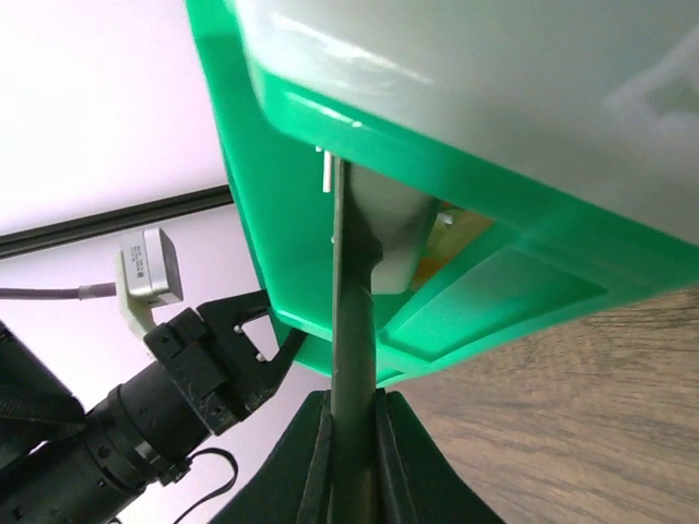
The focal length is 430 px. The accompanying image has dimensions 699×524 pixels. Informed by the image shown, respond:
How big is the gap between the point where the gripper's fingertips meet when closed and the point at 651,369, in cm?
7.6

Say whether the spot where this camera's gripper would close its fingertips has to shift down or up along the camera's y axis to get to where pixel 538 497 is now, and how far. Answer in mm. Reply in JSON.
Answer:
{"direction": "down", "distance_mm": 63}

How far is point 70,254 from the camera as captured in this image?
71.1 centimetres

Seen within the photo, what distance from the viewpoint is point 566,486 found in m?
0.15

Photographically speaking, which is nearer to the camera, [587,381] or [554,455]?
[587,381]

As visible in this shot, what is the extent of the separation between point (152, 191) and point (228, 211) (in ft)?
0.44

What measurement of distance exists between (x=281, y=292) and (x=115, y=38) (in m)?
0.37

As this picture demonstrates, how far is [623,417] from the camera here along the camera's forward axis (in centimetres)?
12.0

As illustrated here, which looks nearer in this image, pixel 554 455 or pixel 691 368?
pixel 691 368

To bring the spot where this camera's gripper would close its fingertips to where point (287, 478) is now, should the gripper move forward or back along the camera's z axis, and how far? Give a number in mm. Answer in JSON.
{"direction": "back", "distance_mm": 38}

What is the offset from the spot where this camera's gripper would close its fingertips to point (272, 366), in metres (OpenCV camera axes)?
(-0.044, 0.025, 0.145)

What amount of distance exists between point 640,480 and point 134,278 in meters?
0.25

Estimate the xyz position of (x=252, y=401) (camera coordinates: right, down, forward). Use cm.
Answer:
(-5.1, 7.5, 22.7)

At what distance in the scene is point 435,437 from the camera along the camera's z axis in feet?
0.91

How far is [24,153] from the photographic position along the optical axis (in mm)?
504

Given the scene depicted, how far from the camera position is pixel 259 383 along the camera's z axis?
23.1 cm

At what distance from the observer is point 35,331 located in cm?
67.3

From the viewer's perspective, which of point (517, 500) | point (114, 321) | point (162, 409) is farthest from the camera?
point (114, 321)

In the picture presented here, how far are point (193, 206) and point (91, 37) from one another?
38.8 cm

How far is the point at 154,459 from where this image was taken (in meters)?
0.23

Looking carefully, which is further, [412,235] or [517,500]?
[517,500]

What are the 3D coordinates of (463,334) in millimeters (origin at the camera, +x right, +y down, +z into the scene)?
(31, 20, 114)

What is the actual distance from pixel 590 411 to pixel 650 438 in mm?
20

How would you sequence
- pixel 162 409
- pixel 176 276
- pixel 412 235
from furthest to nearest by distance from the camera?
pixel 176 276
pixel 162 409
pixel 412 235

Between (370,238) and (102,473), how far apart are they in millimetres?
215

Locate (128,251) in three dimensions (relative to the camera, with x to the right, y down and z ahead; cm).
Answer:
(-13.1, -0.6, 25.4)

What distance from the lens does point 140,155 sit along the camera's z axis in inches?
23.26
